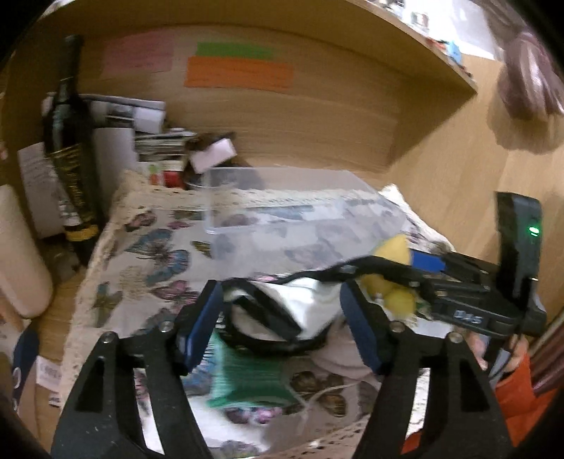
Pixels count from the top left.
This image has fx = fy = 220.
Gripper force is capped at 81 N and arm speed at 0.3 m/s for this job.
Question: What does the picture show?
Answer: A black gripper reaches over a patterned cloth holding a clear plastic bin, a green item and some white and yellow items, with a dark bottle off to the side.

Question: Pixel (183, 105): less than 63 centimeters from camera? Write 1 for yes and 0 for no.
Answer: 1

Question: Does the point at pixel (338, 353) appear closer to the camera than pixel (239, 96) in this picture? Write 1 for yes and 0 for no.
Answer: 1

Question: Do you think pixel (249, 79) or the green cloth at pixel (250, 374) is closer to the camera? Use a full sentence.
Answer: It looks like the green cloth at pixel (250, 374) is nearer.

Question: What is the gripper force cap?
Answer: 81 N

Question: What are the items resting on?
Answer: They are on a pale cloth with a floral and butterfly-like pattern, laid over a wooden surface.

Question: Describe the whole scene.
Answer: A black gripper reaches into a cluttered wooden nook where a translucent bin sits on a patterned cloth. In front of the bin are crumpled white material, something yellow and a green cloth-like item. A dark bottle and assorted small items stand along the left and back, and a hand is partly visible at the right.

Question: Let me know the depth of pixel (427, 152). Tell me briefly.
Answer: That's 41 centimeters.

